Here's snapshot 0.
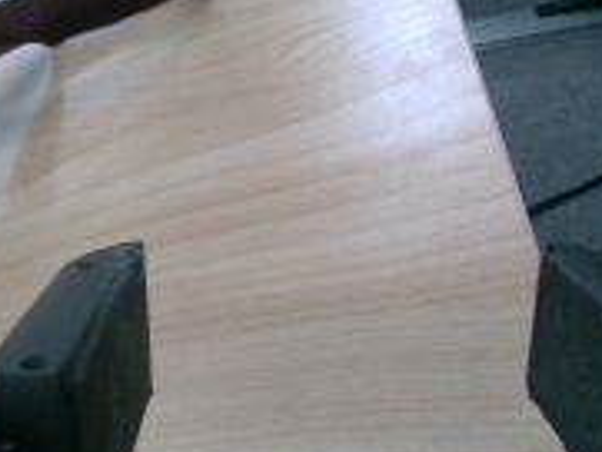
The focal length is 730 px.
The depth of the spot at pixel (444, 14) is 0.218 m.
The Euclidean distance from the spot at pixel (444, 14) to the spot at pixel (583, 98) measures 1.091 m.
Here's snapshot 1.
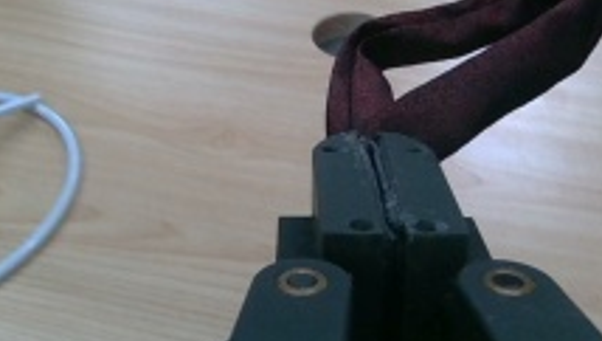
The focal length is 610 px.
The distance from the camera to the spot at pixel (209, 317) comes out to 0.238 m.
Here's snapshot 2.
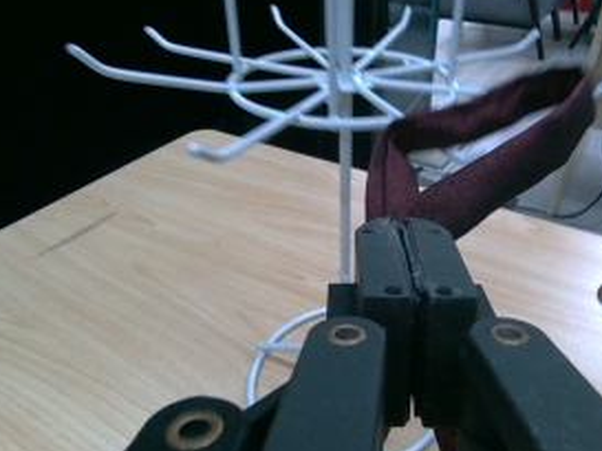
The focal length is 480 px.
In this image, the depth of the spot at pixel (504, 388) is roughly 0.057 m.
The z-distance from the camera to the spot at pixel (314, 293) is 0.388 m.
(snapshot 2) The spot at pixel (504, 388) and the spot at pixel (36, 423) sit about 0.340 m from each other.
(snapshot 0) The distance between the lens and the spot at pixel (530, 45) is 1.342 m.
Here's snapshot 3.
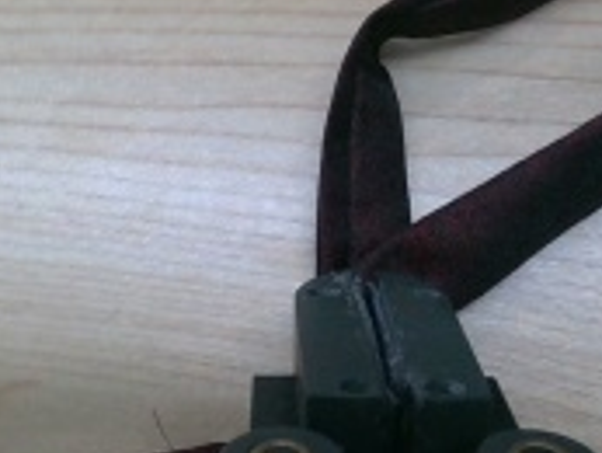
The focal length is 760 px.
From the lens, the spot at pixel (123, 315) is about 0.115 m away.
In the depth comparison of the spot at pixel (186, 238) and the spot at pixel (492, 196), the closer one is the spot at pixel (492, 196).
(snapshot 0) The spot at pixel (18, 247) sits 0.187 m from the camera.
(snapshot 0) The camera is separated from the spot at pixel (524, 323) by 0.140 m.
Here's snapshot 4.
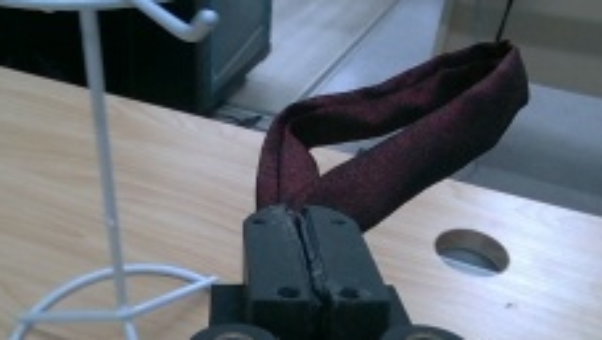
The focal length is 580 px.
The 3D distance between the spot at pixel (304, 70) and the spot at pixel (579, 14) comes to 1.088 m.
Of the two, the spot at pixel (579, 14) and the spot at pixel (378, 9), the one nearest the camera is the spot at pixel (579, 14).
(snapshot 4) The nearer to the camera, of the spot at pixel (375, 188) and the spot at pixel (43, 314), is the spot at pixel (375, 188).
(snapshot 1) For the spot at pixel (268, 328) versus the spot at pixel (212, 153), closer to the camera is the spot at pixel (268, 328).
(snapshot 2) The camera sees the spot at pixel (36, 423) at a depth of 0.319 m.
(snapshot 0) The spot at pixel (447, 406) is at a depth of 0.131 m.
